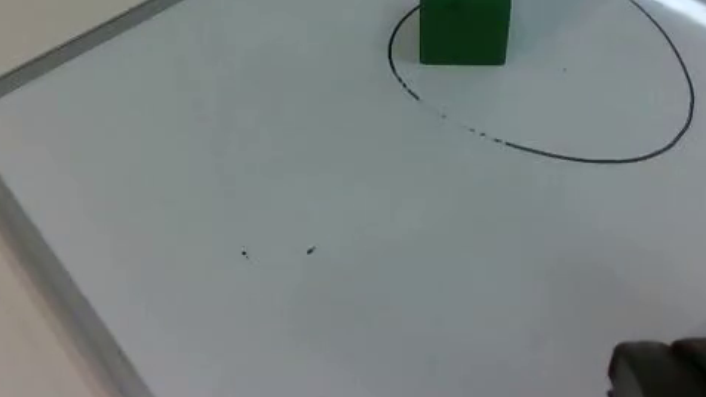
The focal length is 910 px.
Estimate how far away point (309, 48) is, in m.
0.560
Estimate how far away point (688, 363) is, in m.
0.109
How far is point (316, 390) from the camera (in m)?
0.411
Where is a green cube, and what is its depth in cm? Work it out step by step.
Pixel: (464, 6)
Edge pixels: (420, 6), (510, 6)
Size in the image = 510 - 420 = 90 px
True size: about 4.9 cm
Distance from the camera = focal length * true size / size in the image = 910 * 4.9 / 90 = 49.5 cm
